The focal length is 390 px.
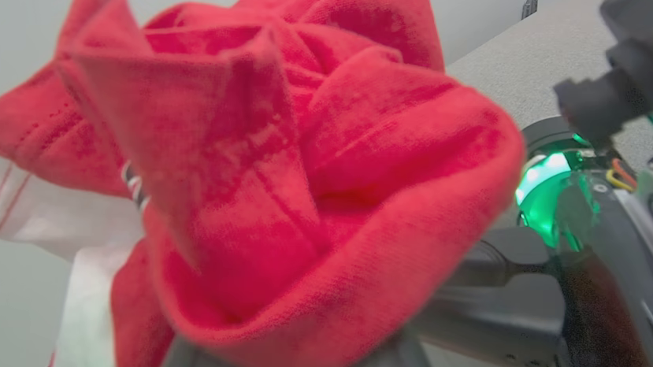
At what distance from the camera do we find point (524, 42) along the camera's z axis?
66.9cm

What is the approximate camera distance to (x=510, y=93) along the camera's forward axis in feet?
1.707

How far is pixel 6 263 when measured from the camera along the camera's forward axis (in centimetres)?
51.1

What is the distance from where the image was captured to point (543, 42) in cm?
64.4

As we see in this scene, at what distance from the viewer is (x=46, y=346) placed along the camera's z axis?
1.970 feet

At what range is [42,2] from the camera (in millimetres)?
420

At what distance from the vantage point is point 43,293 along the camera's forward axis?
56.5 cm

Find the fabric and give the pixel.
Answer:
(304, 172)

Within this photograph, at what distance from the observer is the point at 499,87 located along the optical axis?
1.796 ft
